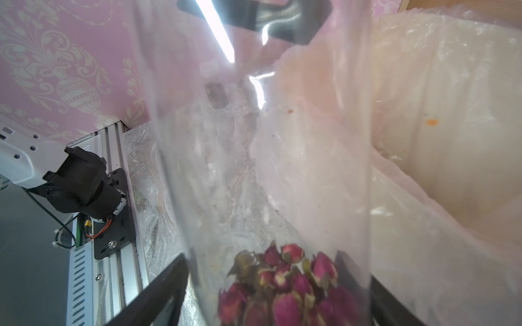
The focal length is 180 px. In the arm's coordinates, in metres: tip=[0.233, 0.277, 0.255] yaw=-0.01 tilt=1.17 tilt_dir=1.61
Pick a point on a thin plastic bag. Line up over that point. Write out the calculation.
Thin plastic bag: at (448, 61)
Spot straight below the gripper: (277, 305)
Offset right in the image: about 0.198 m
Offset up in the image: about 0.180 m
Image right, in the arm's axes = (cos(yaw), sin(yaw)) = (cos(-0.01), sin(-0.01)) = (1.000, -0.010)
Image up, in the arm's axes = (-sin(yaw), cos(yaw)) = (0.010, 1.000)
Move = offset right * image right + offset up * image up = 0.198 * (1.000, -0.010) + 0.180 * (0.010, 1.000) = (0.200, 0.178) m
New position = tip + move = (0.233, 0.277) + (0.200, 0.178) = (0.433, 0.455) m
Length of the move = sqrt(0.200^2 + 0.178^2) = 0.268 m
Already lined up (within 0.02 m)? 0.268 >= 0.02, so no
